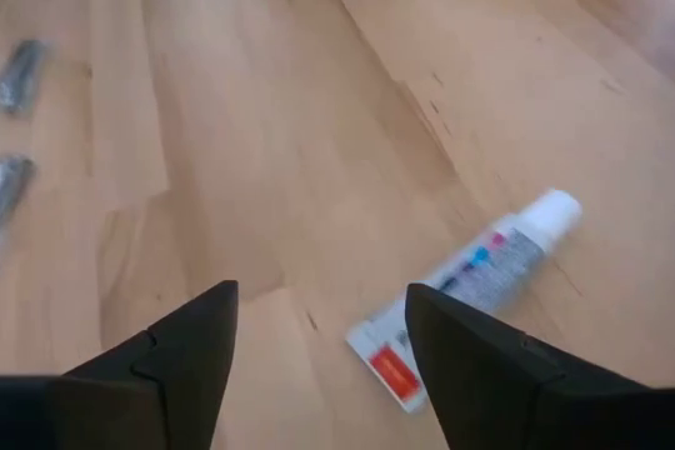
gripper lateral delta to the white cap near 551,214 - right: 8.8 cm
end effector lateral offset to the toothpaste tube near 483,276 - right: 6.0 cm
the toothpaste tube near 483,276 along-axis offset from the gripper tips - 3.7 cm
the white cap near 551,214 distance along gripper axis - 5.0 cm
